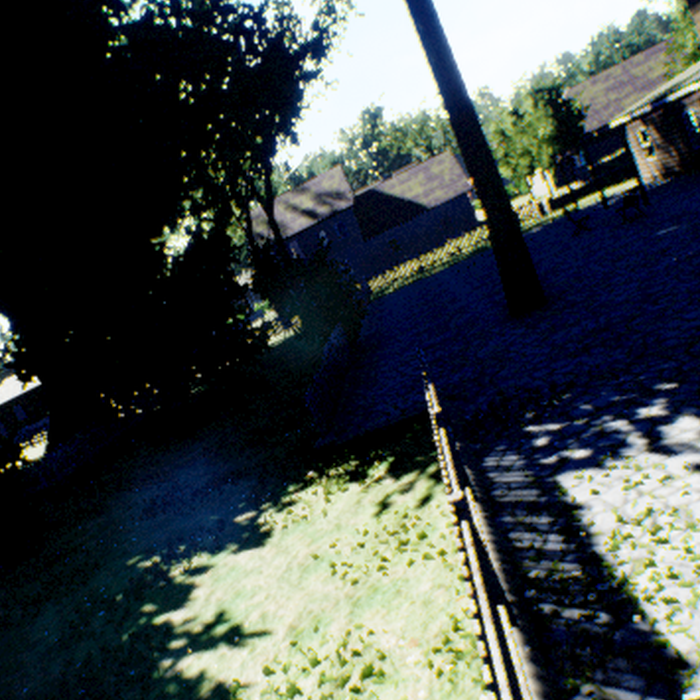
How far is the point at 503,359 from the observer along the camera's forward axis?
1373 centimetres

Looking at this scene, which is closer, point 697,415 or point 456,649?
point 456,649

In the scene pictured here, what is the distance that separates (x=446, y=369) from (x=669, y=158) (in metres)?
22.0

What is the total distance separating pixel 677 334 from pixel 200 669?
8.86m

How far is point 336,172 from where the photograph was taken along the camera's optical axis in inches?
2588

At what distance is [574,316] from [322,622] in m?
10.3

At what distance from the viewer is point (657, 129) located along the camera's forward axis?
31249 millimetres

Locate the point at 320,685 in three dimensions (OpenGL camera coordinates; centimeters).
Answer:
(-29, -308, -557)

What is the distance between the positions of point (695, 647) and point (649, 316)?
884 cm

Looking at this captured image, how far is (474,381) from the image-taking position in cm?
1308

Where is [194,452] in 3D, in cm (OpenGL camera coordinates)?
(-572, -374, -2202)

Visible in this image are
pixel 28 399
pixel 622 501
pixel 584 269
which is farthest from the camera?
pixel 28 399

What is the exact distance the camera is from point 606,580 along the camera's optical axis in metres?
5.57

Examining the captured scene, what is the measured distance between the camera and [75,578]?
11291mm

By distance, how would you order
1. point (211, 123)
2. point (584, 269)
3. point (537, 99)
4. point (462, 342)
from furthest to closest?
1. point (537, 99)
2. point (211, 123)
3. point (584, 269)
4. point (462, 342)

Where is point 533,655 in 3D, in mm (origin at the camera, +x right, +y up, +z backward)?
(1383, -2382, -4969)

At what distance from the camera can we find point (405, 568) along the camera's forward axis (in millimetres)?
7051

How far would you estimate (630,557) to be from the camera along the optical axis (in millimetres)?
5769

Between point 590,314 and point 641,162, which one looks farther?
point 641,162

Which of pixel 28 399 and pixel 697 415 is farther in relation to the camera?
pixel 28 399

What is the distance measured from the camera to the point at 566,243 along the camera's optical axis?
2622 cm

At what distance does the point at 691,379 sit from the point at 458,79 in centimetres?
1041

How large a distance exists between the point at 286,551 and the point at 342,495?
153cm
